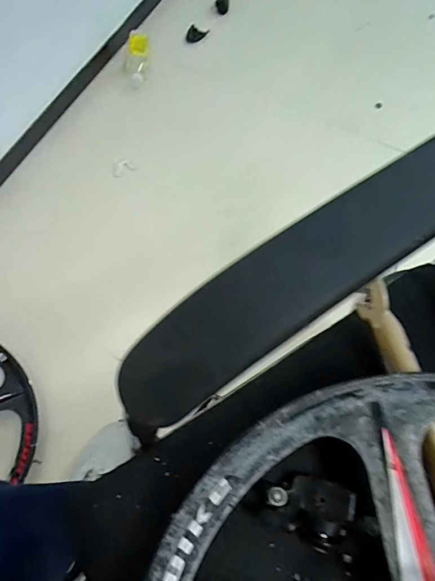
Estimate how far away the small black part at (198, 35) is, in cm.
120.5
